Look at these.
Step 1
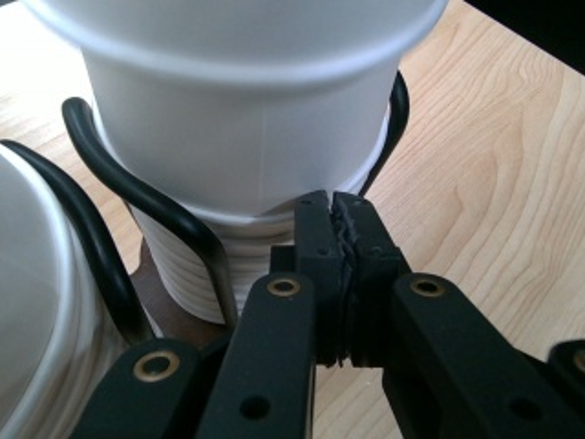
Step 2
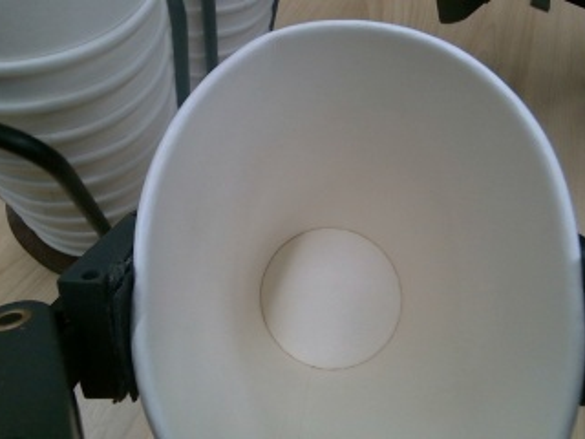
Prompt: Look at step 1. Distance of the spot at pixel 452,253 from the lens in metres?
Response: It's 0.25 metres away.

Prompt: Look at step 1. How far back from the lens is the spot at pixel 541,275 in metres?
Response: Close to 0.25 metres.

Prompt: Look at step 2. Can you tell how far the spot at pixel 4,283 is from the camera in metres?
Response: Maybe 0.21 metres.

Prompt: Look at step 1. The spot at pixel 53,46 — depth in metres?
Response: Roughly 0.29 metres from the viewpoint.

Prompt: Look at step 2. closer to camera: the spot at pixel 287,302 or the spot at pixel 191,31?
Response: The spot at pixel 287,302 sits closer.

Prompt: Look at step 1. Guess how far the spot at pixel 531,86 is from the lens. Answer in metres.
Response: The spot at pixel 531,86 sits about 0.34 metres away.

